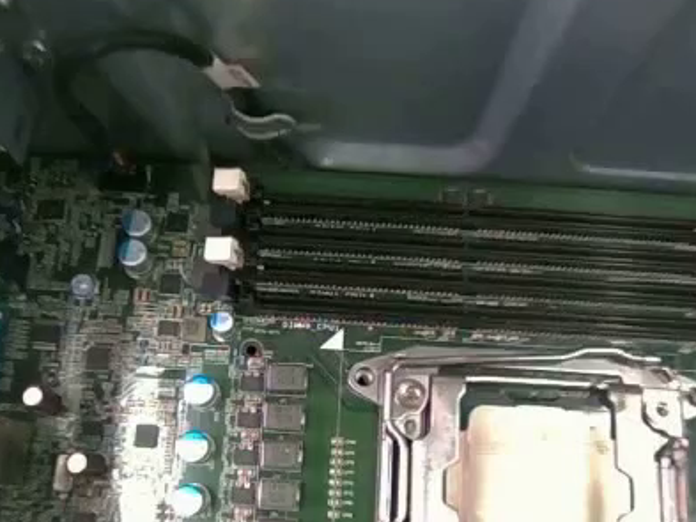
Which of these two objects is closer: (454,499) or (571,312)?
(454,499)

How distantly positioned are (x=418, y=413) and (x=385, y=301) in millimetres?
34

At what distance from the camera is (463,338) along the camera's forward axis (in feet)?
0.663

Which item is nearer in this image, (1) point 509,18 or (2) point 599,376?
(1) point 509,18

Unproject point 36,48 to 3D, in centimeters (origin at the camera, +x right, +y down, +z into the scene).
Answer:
(-7.3, -4.9, 16.5)

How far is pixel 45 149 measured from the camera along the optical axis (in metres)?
0.214

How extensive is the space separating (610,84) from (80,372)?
15.9 centimetres

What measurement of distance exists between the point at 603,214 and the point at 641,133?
0.096 feet

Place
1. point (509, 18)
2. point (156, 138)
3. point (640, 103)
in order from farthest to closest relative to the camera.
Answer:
point (156, 138) → point (640, 103) → point (509, 18)

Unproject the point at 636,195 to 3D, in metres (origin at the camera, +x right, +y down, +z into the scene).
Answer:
(0.088, -0.020, 0.218)

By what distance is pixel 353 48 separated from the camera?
17.2 centimetres

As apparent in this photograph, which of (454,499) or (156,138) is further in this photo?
(156,138)

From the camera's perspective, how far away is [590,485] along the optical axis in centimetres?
18.3

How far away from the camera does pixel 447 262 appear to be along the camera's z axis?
0.208 meters

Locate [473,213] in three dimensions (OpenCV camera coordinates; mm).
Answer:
(38, -14, 214)

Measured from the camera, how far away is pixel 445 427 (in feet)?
0.615

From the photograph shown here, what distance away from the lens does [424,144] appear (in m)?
0.212

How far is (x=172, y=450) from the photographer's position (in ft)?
0.620

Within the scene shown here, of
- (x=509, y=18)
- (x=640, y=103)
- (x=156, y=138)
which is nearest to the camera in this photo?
(x=509, y=18)

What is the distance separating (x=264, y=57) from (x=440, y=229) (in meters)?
0.072

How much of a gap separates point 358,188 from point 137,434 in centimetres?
9.7

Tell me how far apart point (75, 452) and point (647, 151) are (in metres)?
0.181

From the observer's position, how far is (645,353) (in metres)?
0.202
